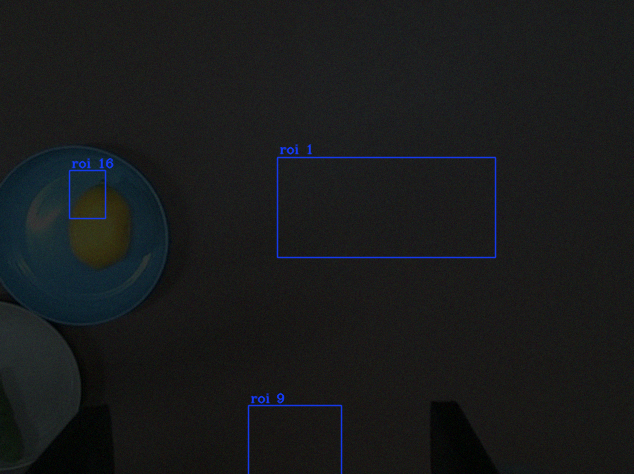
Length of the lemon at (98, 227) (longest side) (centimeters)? Roughly 8.9 centimetres.
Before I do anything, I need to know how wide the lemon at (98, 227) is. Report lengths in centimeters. 6.0 centimetres
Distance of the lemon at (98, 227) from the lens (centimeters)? Close to 54.8 centimetres.
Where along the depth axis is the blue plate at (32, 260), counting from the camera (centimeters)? Approximately 60.3 centimetres.
